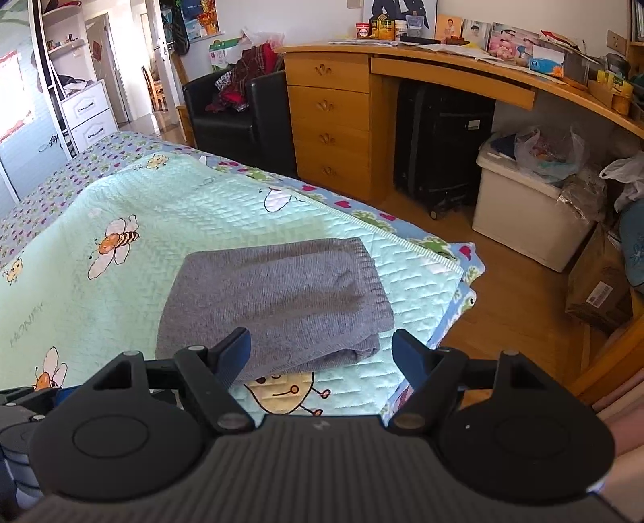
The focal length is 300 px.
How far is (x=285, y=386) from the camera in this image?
28.4 centimetres

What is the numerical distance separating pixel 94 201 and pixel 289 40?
1.441m

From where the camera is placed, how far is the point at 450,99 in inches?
34.21

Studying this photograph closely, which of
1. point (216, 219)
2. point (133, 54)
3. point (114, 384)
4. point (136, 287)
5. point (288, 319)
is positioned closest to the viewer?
point (114, 384)

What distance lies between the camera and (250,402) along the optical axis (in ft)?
0.919

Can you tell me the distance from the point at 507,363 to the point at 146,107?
465.6 centimetres

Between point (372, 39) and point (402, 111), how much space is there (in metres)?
0.391

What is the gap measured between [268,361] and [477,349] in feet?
2.459

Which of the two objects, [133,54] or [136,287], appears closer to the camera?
[136,287]

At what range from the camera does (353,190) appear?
1.256m

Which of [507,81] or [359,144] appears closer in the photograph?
[507,81]

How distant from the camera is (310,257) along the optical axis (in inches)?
12.41

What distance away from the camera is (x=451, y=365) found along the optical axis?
7.9cm

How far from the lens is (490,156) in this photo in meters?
0.893

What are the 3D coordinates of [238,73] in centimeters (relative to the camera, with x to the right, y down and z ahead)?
(-42.9, -94.5, 124.1)

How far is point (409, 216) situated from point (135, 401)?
1261 mm

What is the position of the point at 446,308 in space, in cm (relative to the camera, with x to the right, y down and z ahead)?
(14.4, 5.4, 32.8)

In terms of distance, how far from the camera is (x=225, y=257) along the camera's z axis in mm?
357

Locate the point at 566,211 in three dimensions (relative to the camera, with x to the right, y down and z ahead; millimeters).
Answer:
(803, -169, 740)

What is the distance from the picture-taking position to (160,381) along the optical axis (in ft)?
0.256

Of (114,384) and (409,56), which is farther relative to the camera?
(409,56)

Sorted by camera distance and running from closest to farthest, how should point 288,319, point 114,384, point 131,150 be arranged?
point 114,384 < point 288,319 < point 131,150

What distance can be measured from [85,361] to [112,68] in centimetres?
404.3
